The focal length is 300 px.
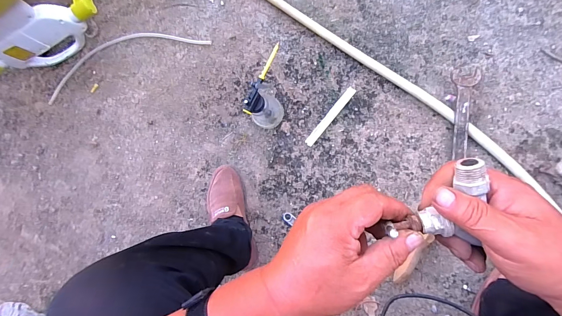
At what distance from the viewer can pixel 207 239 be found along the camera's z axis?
0.538m

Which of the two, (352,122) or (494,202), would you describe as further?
(352,122)

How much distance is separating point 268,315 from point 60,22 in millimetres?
876

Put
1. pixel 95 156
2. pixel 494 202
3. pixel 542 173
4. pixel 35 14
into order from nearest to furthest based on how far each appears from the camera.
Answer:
pixel 494 202 → pixel 542 173 → pixel 35 14 → pixel 95 156

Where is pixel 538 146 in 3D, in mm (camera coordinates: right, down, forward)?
(534, -23, 617)

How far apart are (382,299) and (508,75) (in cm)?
56.1

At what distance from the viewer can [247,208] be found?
77.4 centimetres

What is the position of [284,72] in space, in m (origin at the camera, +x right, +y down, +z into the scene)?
(0.010, -0.217, 0.758)

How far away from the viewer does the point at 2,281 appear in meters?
1.012

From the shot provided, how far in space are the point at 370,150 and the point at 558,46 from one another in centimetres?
43.0

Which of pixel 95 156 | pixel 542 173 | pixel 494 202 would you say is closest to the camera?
pixel 494 202

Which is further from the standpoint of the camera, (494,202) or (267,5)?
(267,5)

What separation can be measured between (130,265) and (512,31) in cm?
83.5

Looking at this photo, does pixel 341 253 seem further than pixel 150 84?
No

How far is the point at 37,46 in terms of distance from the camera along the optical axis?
2.556 ft

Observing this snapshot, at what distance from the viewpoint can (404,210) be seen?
0.246 meters

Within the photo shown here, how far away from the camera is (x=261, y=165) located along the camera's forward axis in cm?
77.0

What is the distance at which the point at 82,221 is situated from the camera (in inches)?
36.40

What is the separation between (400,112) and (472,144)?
0.164 metres

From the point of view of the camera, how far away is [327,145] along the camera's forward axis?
73.1cm

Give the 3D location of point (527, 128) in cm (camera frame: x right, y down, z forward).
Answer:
(51.6, -6.2, 62.5)

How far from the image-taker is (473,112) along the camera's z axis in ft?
2.153

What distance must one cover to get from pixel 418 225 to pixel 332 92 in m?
0.536
